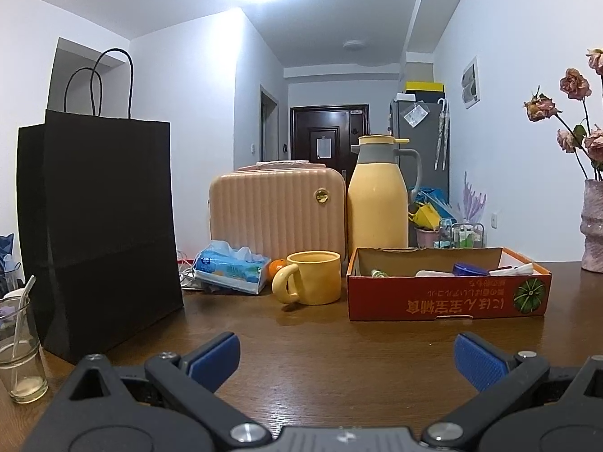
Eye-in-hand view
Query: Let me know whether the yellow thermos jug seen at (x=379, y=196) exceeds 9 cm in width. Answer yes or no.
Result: Yes.
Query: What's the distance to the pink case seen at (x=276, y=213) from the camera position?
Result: 70.5 cm.
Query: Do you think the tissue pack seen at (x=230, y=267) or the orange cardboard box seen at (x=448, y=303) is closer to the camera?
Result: The orange cardboard box.
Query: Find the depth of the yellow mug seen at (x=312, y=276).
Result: 55.9 cm.
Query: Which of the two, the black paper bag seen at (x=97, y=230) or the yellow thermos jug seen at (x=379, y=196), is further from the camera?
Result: The yellow thermos jug.
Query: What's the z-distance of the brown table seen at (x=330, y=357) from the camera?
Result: 39.4 cm.
